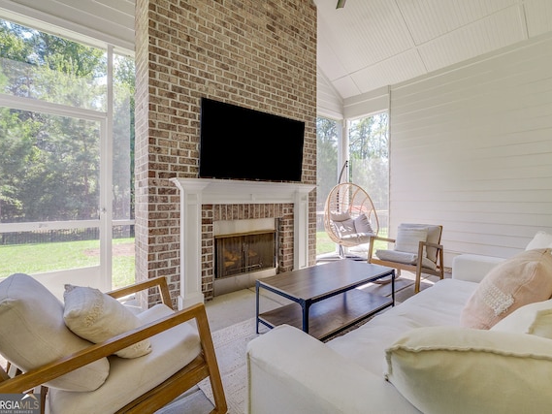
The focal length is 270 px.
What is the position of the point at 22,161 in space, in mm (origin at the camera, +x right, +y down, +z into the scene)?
(-2323, -419, 2625)

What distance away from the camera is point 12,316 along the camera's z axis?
0.96m

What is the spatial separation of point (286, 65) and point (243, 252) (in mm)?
2496

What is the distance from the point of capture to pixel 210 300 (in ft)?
9.88

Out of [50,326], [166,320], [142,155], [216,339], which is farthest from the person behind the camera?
[142,155]

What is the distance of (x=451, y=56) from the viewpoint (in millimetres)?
3829

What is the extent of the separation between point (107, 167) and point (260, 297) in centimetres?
220

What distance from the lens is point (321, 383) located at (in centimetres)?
78

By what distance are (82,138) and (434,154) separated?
4653 millimetres

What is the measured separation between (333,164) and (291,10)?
274 cm

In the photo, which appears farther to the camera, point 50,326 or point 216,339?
point 216,339

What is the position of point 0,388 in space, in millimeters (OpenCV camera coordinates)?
(-849, 562, 884)

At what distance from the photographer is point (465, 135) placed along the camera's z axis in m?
3.80

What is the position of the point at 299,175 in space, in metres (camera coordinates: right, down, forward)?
(0.32, -0.43, 3.64)

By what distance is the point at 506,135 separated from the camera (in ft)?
11.2

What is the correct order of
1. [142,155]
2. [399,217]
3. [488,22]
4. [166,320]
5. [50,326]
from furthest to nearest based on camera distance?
[399,217], [488,22], [142,155], [166,320], [50,326]

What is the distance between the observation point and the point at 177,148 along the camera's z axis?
2.77 m

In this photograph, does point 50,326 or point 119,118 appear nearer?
point 50,326

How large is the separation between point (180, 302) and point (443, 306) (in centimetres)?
231

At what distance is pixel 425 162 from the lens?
4242mm

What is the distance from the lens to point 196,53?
2.84 meters

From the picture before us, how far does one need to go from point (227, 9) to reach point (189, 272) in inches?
114

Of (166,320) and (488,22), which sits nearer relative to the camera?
(166,320)
